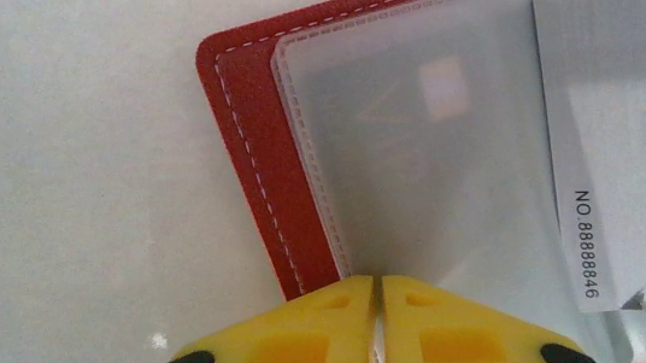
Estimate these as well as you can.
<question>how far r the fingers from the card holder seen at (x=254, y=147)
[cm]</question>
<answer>3.8</answer>
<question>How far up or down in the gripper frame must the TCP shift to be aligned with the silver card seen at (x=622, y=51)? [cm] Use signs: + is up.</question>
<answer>+4.8</answer>
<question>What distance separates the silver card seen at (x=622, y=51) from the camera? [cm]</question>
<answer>8.1</answer>
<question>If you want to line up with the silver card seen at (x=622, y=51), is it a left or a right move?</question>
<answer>right</answer>
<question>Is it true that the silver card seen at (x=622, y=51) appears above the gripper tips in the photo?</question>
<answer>yes</answer>
